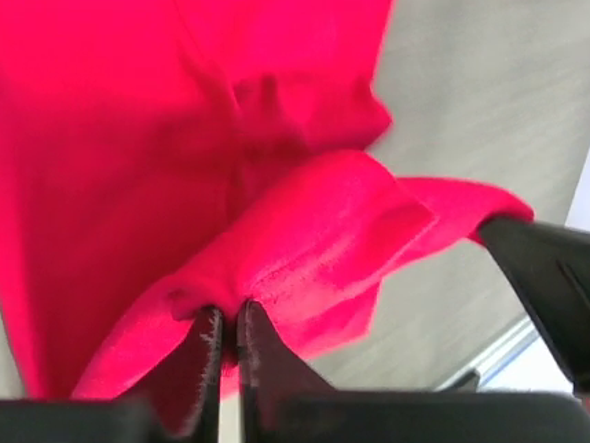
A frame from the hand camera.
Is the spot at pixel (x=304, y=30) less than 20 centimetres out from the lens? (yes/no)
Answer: no
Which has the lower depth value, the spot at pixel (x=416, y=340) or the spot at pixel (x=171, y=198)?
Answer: the spot at pixel (x=171, y=198)
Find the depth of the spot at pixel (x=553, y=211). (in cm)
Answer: 63 centimetres
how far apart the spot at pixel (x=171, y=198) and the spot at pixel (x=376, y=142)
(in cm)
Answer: 15 centimetres
